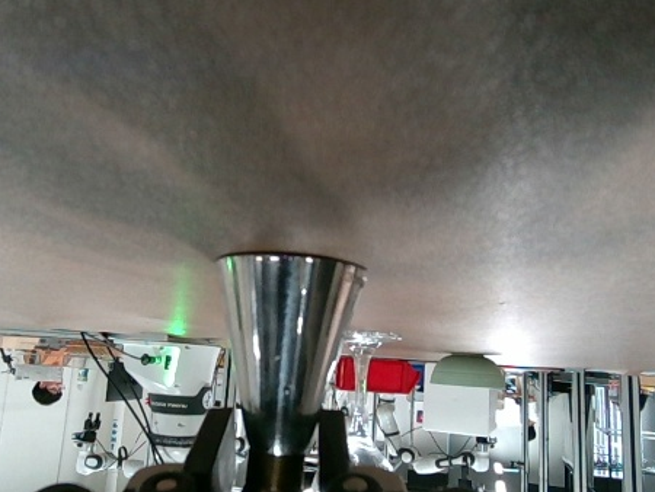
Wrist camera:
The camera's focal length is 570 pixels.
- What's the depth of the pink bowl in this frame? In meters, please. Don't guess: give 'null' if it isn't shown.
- null
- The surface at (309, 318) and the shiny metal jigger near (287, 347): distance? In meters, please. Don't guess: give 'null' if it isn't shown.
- 0.009 m
